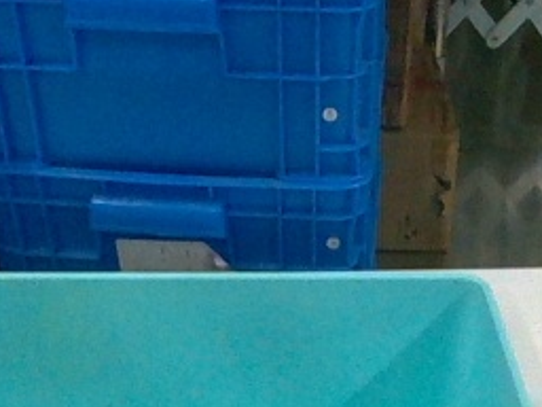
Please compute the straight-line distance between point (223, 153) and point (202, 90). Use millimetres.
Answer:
52 millimeters.
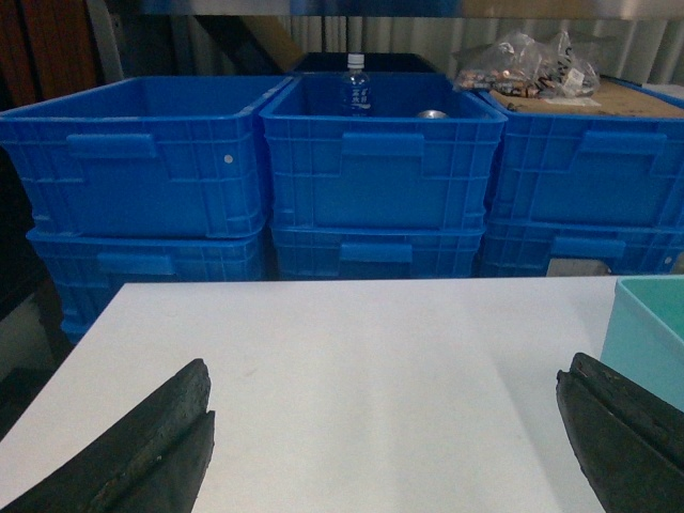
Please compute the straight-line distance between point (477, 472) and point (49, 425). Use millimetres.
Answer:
374 millimeters.
